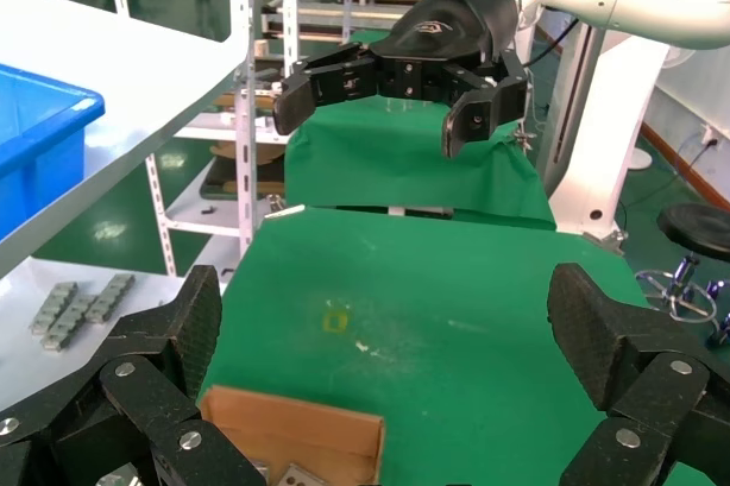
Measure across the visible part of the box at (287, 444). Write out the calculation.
Actual size ~ 7.1 cm
Edge pixels: (283, 472), (296, 400)
Size in the image = sqrt((296 - 283)**2 + (472 - 400)**2) = 73 px
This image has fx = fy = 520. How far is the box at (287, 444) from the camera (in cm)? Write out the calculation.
Distance = focal length * actual size / size in the image = 520 * 7.1 / 73 = 50.6 cm
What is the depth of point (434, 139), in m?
1.418
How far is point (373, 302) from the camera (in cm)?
73.0
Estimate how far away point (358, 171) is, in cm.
146.9
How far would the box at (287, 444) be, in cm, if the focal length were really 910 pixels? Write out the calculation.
Distance = focal length * actual size / size in the image = 910 * 7.1 / 73 = 88.5 cm
